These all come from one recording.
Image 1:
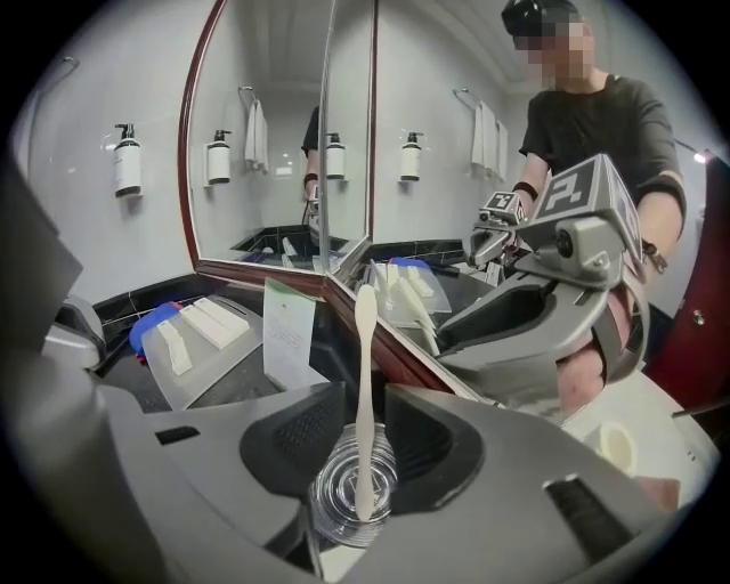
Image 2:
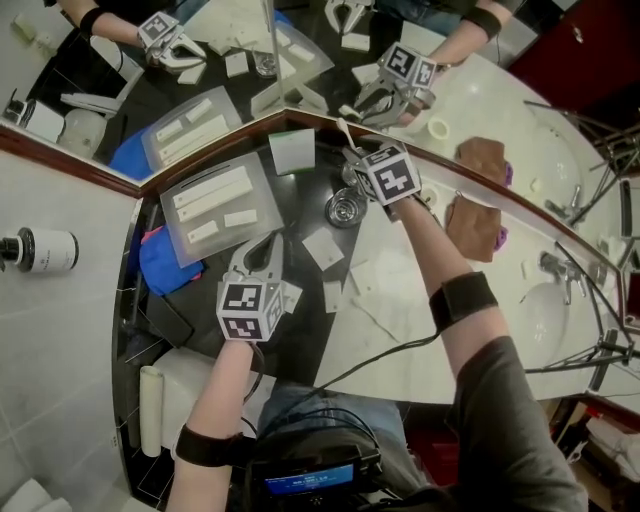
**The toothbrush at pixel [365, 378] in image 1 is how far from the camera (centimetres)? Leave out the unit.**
10.8

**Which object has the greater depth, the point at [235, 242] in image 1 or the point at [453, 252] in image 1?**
point at [453, 252] in image 1

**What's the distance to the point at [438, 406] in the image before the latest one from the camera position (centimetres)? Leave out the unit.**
7.0

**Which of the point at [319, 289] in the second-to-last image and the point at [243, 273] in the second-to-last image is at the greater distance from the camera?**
point at [243, 273] in the second-to-last image

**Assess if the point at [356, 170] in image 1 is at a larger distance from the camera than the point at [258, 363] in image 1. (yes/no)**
Yes.

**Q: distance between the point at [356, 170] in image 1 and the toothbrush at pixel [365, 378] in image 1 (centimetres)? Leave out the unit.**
56.0

